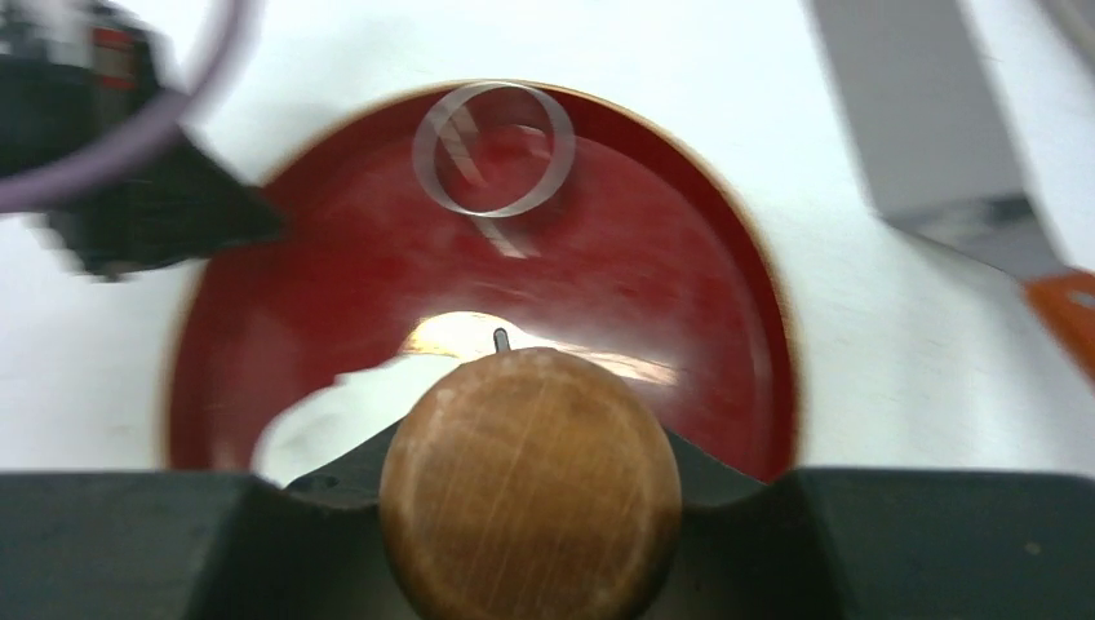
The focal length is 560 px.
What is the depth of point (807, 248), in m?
0.265
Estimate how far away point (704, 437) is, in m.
0.251
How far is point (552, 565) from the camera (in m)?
0.066
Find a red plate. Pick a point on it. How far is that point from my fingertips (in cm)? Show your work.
Where the fingertips would meet: at (531, 378), depth ~ 14.9 cm
Red plate: at (644, 287), depth ~ 27.1 cm
Forward = object depth - fingertip depth = 27.1 - 14.9 = 12.2 cm
Right of the fingertips ~ 5.2 cm
Down from the fingertips ~ -2.9 cm
Distance = sqrt(forward**2 + right**2 + down**2) = sqrt(12.2**2 + 5.2**2 + (-2.9)**2) = 13.6 cm
